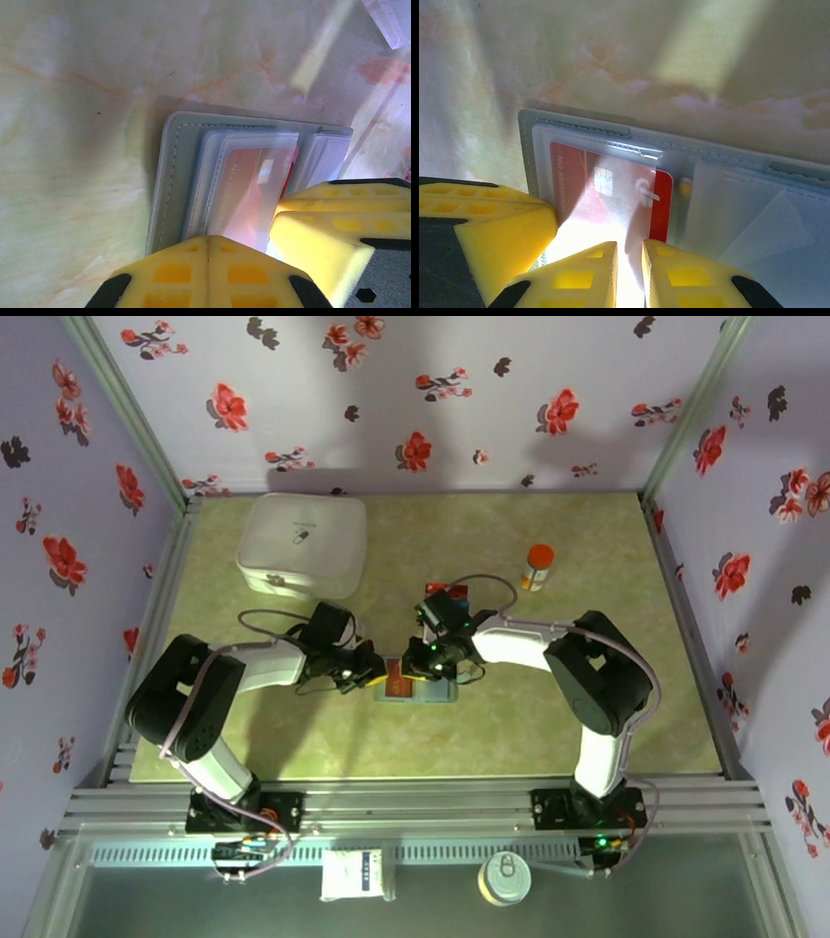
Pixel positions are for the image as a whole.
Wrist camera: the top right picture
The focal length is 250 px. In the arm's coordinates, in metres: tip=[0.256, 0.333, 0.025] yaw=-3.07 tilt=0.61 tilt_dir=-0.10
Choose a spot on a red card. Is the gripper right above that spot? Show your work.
Red card: at (605, 186)
Going straight down, the gripper lands at: (638, 244)
Offset right in the image ≈ -0.013 m
Offset up in the image ≈ 0.022 m
Image right, in the arm's axes = (cos(yaw), sin(yaw)) = (cos(-3.07), sin(-3.07)) = (-0.997, -0.072)
Image up, in the arm's axes = (-sin(yaw), cos(yaw)) = (0.072, -0.997)
Move = offset right × image right + offset up × image up = -0.013 × (-0.997, -0.072) + 0.022 × (0.072, -0.997) = (0.015, -0.021) m
Target = tip + move = (0.256, 0.333) + (0.015, -0.021) = (0.271, 0.312) m
Length of the move = √(0.015² + (-0.021)²) = 0.026 m
Lined up (within 0.02 m)? 0.026 ≥ 0.02, so no
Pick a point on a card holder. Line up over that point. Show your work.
Card holder: at (580, 126)
Going straight down, the gripper lands at: (638, 244)
Offset right in the image ≈ -0.030 m
Offset up in the image ≈ 0.042 m
Image right, in the arm's axes = (cos(yaw), sin(yaw)) = (cos(-3.07), sin(-3.07)) = (-0.997, -0.072)
Image up, in the arm's axes = (-sin(yaw), cos(yaw)) = (0.072, -0.997)
Move = offset right × image right + offset up × image up = -0.030 × (-0.997, -0.072) + 0.042 × (0.072, -0.997) = (0.033, -0.040) m
Target = tip + move = (0.256, 0.333) + (0.033, -0.040) = (0.289, 0.293) m
Length of the move = √(0.033² + (-0.040)²) = 0.052 m
Lined up before the move (within 0.02 m)? 0.052 ≥ 0.02, so no
